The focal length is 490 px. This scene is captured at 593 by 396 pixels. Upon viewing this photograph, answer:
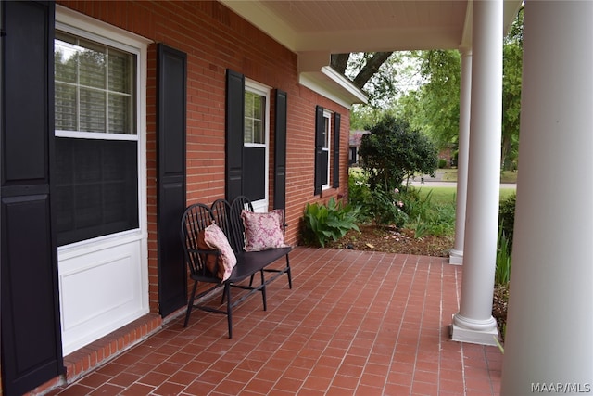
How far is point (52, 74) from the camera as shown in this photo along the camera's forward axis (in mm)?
2703

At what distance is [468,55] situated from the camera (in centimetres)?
641

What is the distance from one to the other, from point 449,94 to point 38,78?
11.7 m

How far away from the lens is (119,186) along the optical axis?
12.0ft

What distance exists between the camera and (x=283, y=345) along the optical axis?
3.70 metres

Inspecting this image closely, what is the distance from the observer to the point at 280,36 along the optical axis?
6512 millimetres

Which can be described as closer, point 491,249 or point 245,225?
point 491,249

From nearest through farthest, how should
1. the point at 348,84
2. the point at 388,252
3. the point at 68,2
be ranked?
the point at 68,2 < the point at 388,252 < the point at 348,84

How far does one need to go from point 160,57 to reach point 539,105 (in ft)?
10.2

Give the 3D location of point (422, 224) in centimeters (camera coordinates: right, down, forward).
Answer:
(223, 47, 859)

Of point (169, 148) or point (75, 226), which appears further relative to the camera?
point (169, 148)

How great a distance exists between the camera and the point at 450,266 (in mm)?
6547

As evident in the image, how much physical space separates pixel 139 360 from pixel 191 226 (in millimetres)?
1300

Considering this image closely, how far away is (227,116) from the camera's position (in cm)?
505

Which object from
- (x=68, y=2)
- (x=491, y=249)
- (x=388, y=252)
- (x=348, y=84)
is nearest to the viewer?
(x=68, y=2)

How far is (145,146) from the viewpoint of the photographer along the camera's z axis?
3855 mm

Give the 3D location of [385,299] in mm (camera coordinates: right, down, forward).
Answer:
(912, 1030, 4977)

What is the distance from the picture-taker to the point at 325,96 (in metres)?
9.57

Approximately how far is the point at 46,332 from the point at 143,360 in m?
0.77

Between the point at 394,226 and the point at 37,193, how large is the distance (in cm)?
732

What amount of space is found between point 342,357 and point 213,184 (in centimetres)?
222

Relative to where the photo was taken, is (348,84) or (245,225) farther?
(348,84)

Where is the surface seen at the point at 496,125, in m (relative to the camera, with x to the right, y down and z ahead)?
(1.52, -0.55, 3.72)
